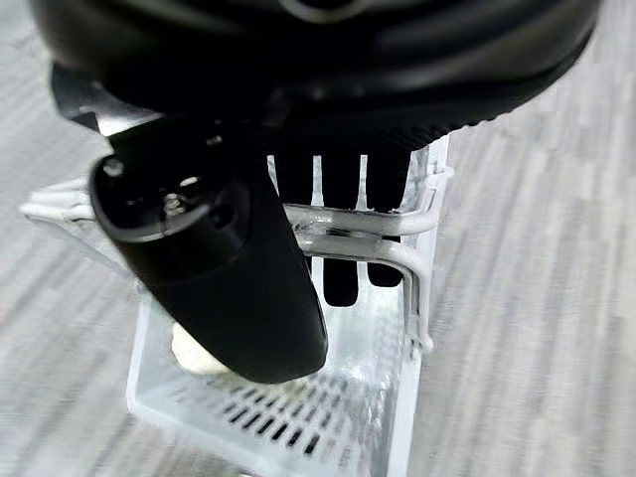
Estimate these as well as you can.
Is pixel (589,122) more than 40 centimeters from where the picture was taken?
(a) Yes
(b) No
(a)
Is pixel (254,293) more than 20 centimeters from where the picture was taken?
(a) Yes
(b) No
(b)
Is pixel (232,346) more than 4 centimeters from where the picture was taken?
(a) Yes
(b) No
(a)
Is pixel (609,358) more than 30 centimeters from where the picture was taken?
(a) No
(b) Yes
(b)
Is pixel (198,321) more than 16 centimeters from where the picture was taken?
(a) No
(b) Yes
(a)
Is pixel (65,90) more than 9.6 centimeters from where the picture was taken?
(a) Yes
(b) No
(b)
